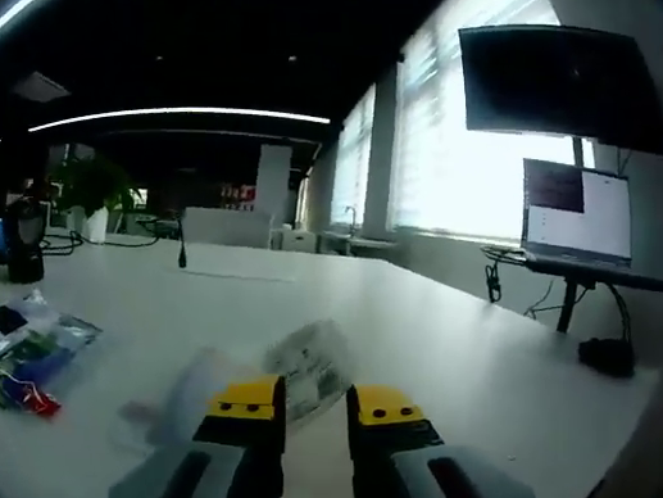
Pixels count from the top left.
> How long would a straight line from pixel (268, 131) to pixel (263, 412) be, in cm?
about 494.6 cm
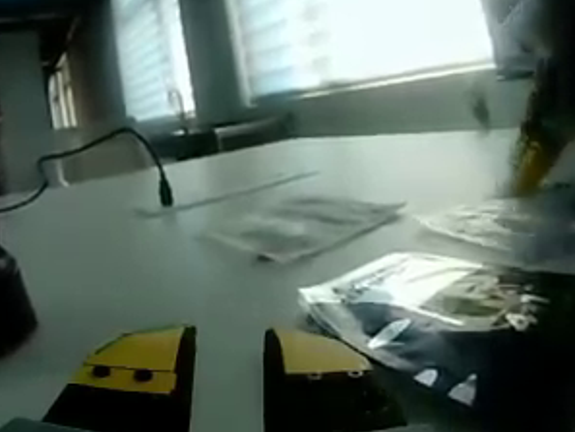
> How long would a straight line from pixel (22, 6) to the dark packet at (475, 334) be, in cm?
about 495.1 cm
